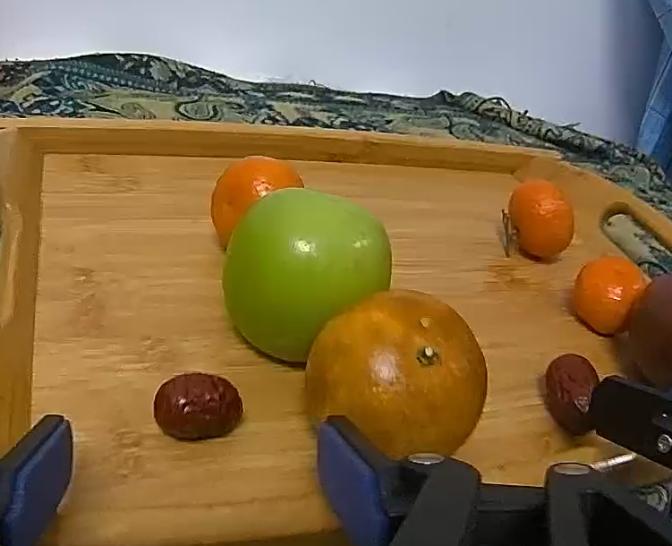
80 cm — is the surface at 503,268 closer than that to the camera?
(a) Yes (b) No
(a)
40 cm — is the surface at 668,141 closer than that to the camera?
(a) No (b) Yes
(a)
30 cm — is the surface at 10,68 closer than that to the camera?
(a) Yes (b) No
(b)
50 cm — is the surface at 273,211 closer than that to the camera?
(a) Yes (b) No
(a)
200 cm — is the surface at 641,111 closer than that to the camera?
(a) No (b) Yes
(b)
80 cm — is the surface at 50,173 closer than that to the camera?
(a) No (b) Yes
(b)
